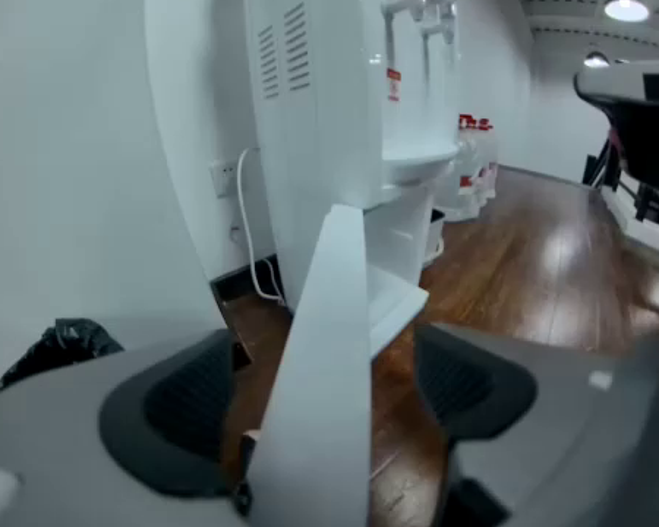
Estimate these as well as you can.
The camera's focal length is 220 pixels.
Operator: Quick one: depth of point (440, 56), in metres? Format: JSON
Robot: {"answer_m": 0.258}
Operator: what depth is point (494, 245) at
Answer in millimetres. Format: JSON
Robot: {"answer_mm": 800}
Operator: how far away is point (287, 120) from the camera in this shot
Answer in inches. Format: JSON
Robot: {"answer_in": 10.7}
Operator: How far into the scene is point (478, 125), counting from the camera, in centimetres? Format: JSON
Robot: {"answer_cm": 94.8}
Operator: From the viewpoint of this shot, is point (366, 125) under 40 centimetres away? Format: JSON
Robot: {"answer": true}
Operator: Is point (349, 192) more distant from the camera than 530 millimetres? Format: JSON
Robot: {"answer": false}
